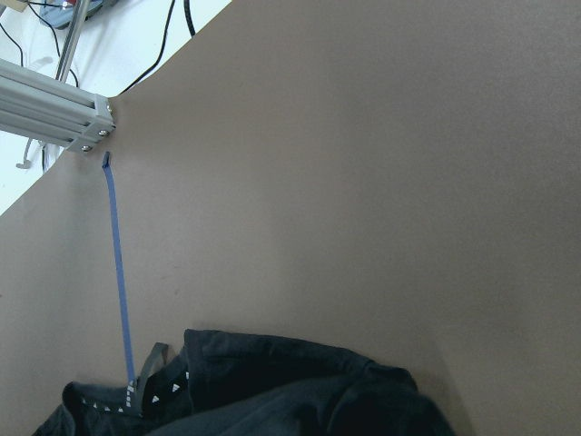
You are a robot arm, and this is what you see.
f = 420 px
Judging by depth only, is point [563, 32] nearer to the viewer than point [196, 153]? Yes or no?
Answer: yes
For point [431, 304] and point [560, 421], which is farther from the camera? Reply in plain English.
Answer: Of point [431, 304] and point [560, 421], the one farther from the camera is point [431, 304].
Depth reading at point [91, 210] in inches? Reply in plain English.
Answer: The z-distance from the camera to point [91, 210] is 17.5 in.
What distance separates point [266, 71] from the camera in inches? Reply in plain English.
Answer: Measured from the camera, point [266, 71] is 12.5 in away.
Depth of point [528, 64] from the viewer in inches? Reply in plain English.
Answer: The depth at point [528, 64] is 8.2 in.
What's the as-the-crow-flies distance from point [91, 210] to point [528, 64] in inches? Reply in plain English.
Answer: The vector from point [91, 210] to point [528, 64] has a length of 16.2 in.
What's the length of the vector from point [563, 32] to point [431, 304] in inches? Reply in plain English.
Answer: The actual distance between point [563, 32] and point [431, 304] is close to 5.8 in.
